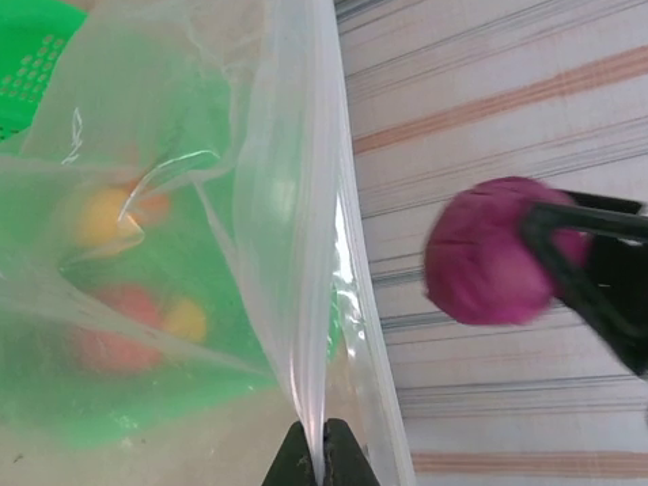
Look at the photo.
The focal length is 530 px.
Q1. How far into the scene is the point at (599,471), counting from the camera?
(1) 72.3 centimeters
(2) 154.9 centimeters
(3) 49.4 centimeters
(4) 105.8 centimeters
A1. (1) 72.3 centimeters

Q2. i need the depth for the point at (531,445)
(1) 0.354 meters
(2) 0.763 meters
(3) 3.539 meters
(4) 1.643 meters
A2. (2) 0.763 meters

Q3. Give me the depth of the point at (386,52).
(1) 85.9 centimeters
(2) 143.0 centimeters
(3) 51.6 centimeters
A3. (1) 85.9 centimeters

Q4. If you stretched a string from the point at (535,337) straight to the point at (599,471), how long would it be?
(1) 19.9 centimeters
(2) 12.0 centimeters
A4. (1) 19.9 centimeters

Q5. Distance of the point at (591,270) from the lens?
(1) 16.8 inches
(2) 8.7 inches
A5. (2) 8.7 inches

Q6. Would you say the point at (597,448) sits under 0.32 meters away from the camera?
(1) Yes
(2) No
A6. (2) No

